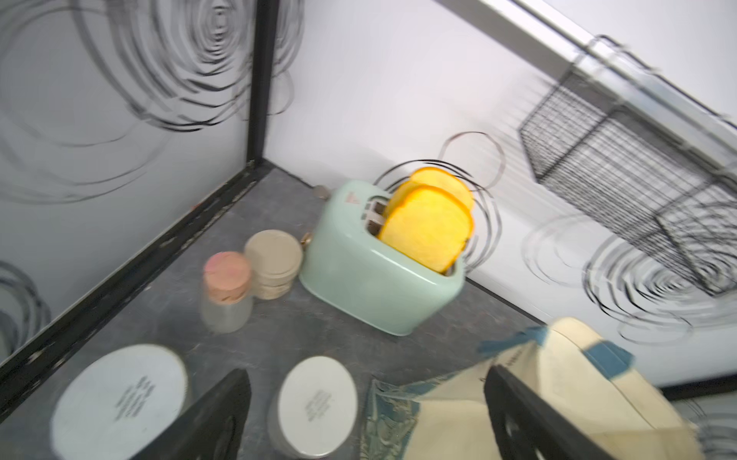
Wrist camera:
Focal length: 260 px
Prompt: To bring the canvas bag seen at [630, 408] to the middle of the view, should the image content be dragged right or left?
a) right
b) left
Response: b

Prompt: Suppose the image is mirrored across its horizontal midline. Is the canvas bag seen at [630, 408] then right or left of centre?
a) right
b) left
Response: a

